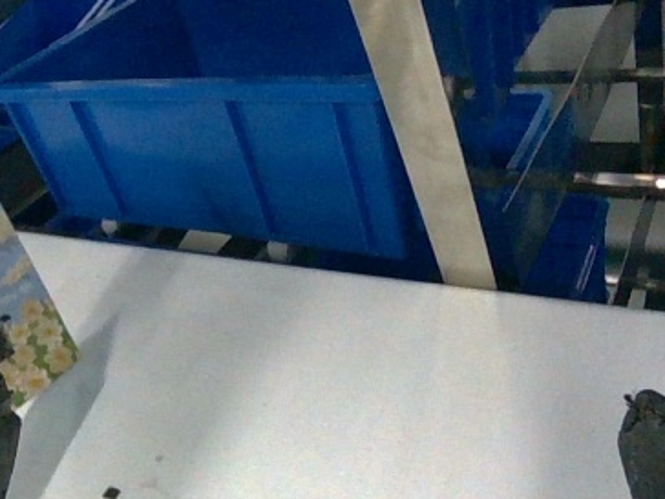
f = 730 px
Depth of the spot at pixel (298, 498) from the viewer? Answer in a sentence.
In camera coordinates, the spot at pixel (298, 498) has a depth of 44.4 cm.
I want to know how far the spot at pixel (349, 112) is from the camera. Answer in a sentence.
Relative to the camera, the spot at pixel (349, 112) sits at a depth of 53.7 cm.
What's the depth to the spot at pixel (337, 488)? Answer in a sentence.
Seen from the camera, the spot at pixel (337, 488) lies at a depth of 44.1 cm.
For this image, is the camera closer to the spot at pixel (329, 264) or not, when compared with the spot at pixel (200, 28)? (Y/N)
Y
